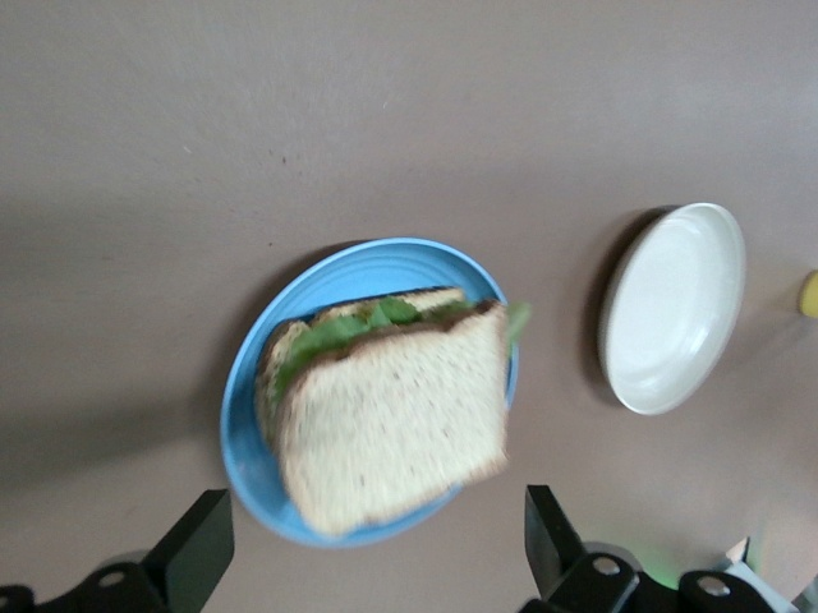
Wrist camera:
In the camera's picture, would you move the gripper up or down to point at the blue plate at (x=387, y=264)?
Answer: Looks like up.
How far forward must the end effector still travel before its fingertips draw even with the bread slice at (x=393, y=420) (centimetres)?
Answer: Around 10.3cm forward.
In the approach direction, what's the distance between the fingertips and the blue plate (centimetres)?
Answer: Around 14.4cm forward.
